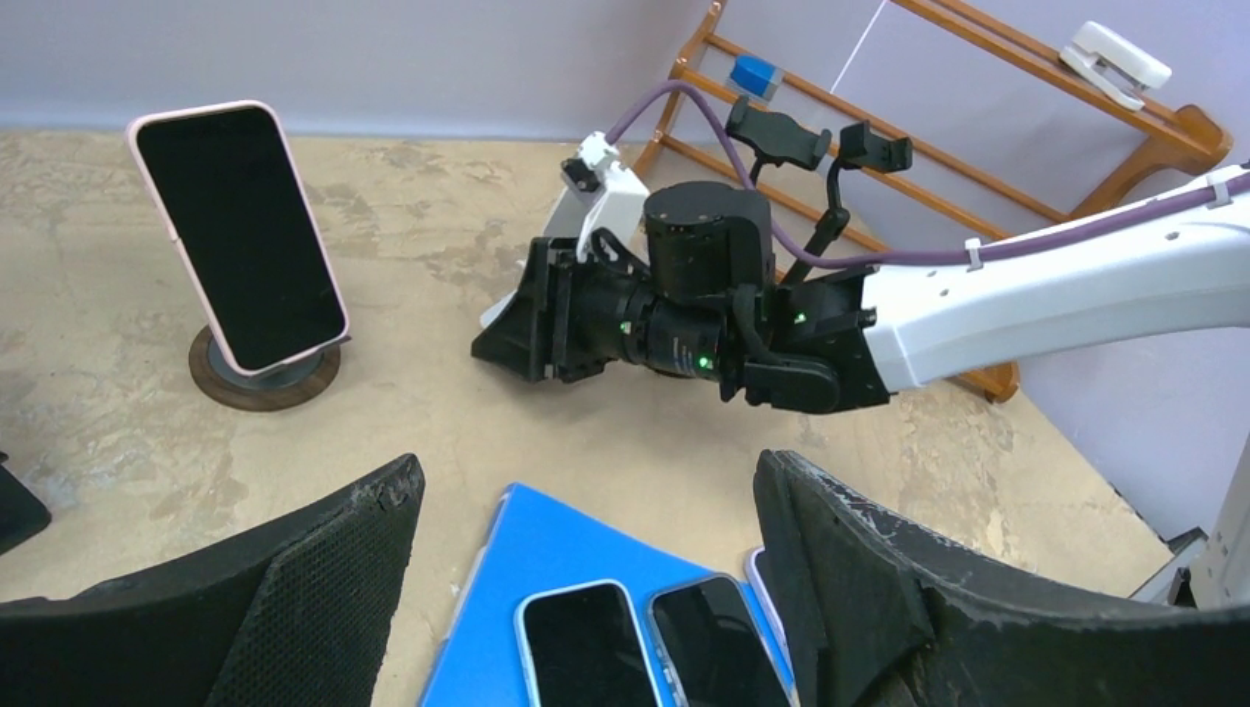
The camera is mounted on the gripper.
With 12 o'clock as straight ahead, which is closer to the direction of the phone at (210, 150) for a viewer in front of the camera looking back at it: 3 o'clock or 9 o'clock? Answer: 3 o'clock
Calling sorted(objects, key=lambda o: o.y) on pixel coordinates with y pointing down, which is first, the phone or the blue folder? Answer: the phone
If the arm must approach the phone from the side without crossing over the blue folder in the image, should it come from the right or left? Answer: left
